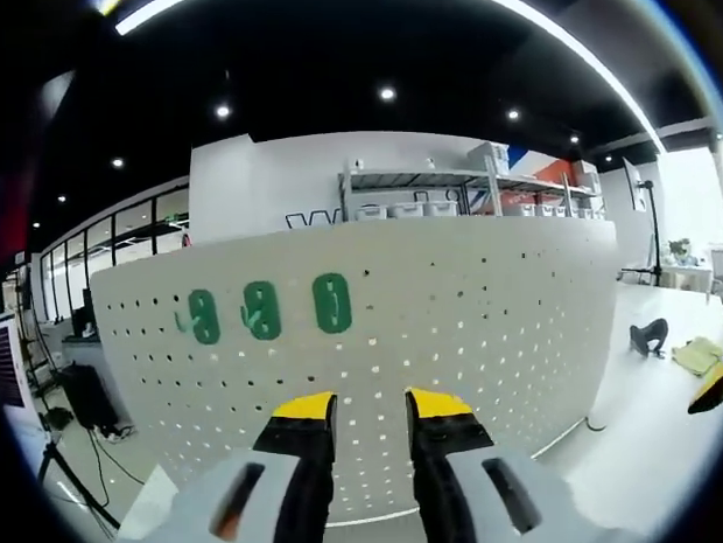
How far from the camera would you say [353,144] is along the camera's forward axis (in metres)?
2.571

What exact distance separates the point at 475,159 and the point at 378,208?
5.070 feet

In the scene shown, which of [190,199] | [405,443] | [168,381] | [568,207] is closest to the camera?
[168,381]

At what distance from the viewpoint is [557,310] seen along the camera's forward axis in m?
0.214

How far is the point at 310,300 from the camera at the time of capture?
0.174 metres

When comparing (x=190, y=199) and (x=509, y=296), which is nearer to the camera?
(x=509, y=296)

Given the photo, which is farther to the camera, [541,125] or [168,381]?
[541,125]

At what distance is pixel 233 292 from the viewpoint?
16.5cm

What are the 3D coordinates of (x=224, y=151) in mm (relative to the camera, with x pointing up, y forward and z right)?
(1321, 2168, -1503)

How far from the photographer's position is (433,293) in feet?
0.615

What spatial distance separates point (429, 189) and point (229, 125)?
2551 mm

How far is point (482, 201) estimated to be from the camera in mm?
2796

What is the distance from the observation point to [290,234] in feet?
0.555

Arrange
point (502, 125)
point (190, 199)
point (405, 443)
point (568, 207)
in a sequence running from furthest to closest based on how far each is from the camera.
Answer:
point (502, 125) → point (568, 207) → point (190, 199) → point (405, 443)

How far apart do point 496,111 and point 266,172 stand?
2.985 m

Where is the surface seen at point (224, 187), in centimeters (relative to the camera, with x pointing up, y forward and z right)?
(88.6, 219.7, -143.8)

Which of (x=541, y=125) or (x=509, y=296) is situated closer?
(x=509, y=296)

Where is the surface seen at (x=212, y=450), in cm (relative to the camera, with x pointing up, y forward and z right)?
(-18.0, 16.8, -15.4)

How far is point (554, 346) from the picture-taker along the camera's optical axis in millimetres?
218

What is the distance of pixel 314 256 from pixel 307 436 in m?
0.125

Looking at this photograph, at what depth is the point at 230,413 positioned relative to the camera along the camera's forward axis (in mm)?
169

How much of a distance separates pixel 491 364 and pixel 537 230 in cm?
14.2

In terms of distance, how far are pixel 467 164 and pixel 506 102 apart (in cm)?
109.1
